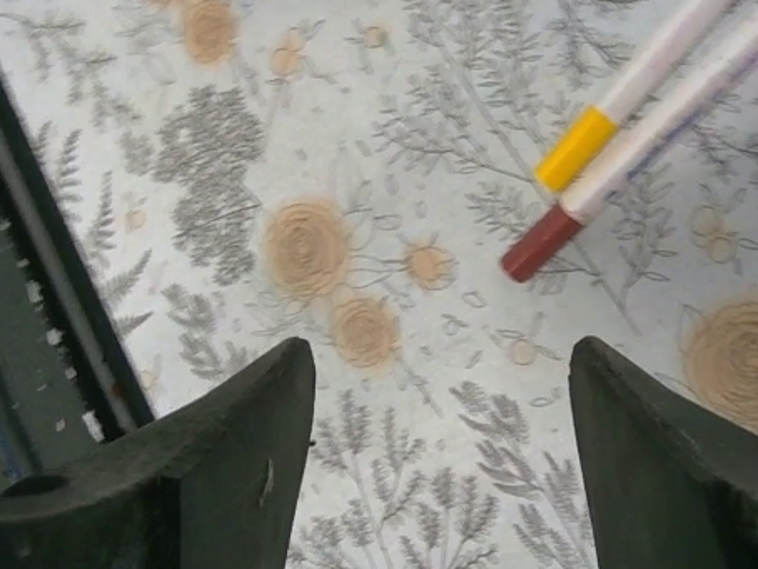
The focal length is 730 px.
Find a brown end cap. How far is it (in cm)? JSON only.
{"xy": [553, 231], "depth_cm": 24.4}
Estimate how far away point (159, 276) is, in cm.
32.3
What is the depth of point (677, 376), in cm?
23.9
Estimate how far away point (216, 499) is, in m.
0.09
